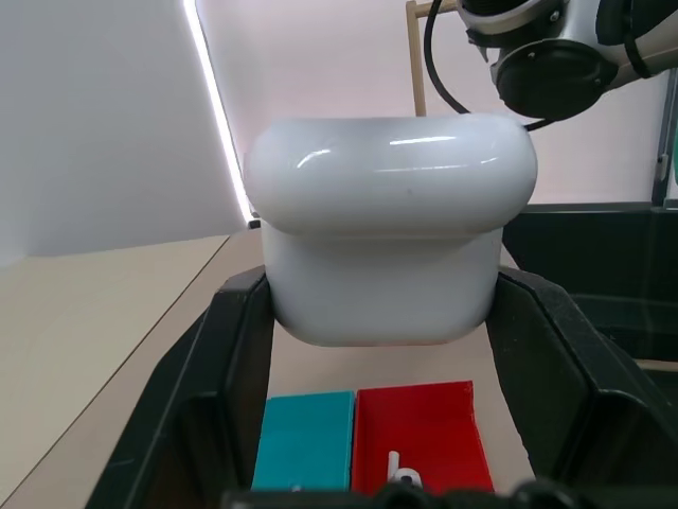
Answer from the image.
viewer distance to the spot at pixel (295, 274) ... 3 inches
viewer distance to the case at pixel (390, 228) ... 3 inches
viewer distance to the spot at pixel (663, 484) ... 2 inches
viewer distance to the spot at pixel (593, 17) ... 10 inches
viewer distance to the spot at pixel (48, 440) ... 12 inches
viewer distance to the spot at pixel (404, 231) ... 3 inches
